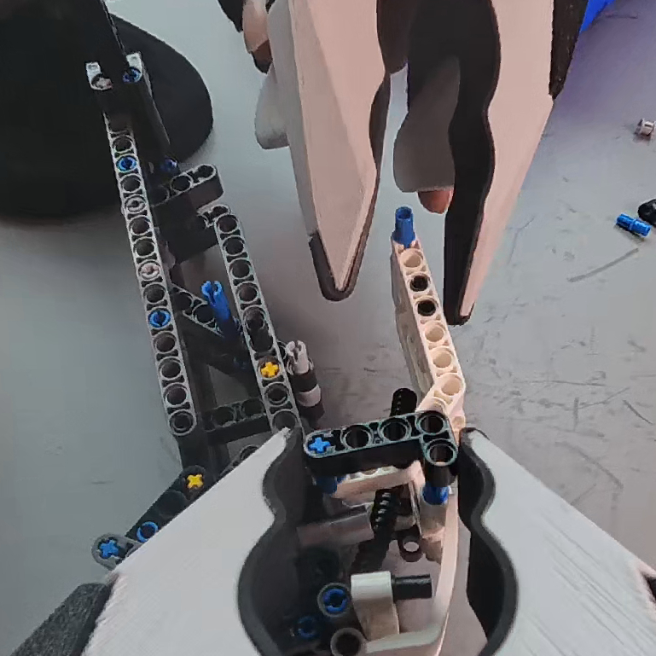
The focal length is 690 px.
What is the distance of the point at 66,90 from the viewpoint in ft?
1.091

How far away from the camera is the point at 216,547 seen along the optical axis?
96 mm

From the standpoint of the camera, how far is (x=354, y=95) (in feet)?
0.578

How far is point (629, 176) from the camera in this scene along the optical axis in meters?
0.360

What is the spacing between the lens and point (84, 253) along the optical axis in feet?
0.970

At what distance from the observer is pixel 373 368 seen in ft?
0.856

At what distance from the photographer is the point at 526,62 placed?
0.201 meters

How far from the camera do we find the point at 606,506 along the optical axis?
221 mm

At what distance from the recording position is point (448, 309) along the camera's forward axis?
0.640 ft
